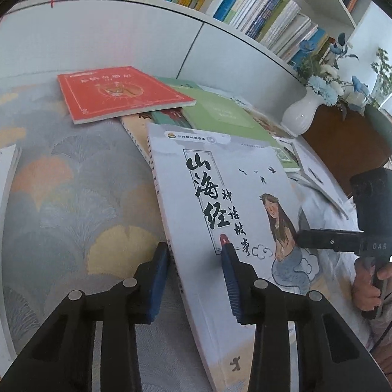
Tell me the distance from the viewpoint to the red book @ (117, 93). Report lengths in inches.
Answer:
About 8.2 in
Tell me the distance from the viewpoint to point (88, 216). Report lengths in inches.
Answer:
About 4.3 in
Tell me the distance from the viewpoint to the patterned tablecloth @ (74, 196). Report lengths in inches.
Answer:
About 4.5 in
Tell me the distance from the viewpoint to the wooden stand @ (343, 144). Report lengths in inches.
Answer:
About 18.7 in
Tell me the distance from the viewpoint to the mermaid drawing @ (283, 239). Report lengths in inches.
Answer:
About 6.4 in
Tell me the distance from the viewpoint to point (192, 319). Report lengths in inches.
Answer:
About 3.7 in
